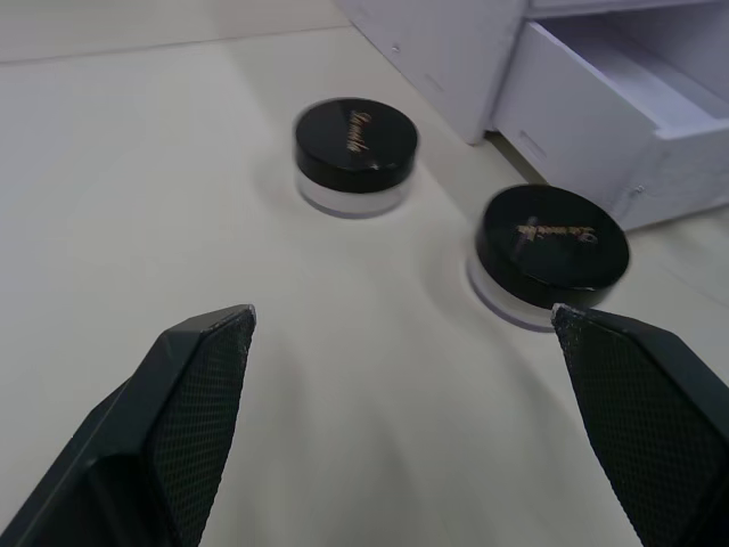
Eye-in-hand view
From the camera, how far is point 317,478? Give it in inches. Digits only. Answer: 4.7
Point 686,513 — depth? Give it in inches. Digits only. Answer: 2.4
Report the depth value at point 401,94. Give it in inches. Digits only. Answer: 10.2
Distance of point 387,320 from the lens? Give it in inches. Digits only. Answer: 6.2
